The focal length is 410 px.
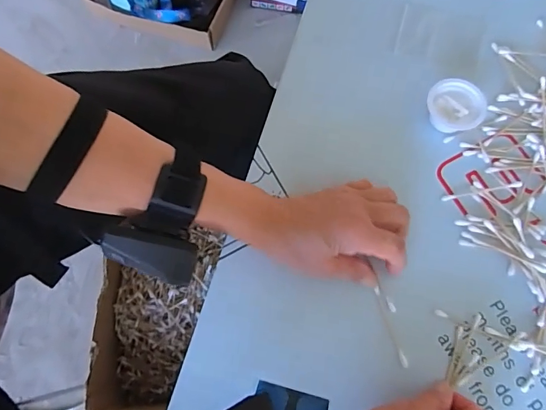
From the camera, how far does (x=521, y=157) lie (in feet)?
1.301

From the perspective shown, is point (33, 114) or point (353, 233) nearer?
point (33, 114)

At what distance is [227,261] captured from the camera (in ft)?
1.258

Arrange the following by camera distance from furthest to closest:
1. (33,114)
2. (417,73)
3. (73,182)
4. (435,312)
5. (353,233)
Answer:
(417,73), (435,312), (353,233), (73,182), (33,114)

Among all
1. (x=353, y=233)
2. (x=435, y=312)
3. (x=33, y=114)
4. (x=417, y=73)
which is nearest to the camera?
(x=33, y=114)

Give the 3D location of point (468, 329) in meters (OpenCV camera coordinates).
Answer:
(0.167, 0.105, 0.362)

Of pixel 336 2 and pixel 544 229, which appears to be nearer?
pixel 544 229

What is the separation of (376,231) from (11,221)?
30.1 cm

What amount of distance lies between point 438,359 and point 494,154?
0.653 ft

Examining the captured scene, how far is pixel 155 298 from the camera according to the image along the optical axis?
28.60 inches

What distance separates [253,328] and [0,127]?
245 mm

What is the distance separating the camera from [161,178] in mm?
302

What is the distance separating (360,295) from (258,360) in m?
0.103

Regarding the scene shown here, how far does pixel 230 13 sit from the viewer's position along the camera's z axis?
3.350ft

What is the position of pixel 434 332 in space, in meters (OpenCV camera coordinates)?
(0.138, 0.108, 0.362)

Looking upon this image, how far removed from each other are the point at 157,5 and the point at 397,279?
84.0 centimetres

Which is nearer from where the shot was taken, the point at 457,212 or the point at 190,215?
the point at 190,215

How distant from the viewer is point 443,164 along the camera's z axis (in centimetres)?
40.1

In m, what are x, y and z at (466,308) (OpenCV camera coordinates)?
(0.168, 0.089, 0.366)

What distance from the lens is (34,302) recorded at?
0.834m

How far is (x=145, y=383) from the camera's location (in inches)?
28.98

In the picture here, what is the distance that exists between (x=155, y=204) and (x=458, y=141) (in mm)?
294

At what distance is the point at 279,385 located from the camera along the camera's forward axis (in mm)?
357
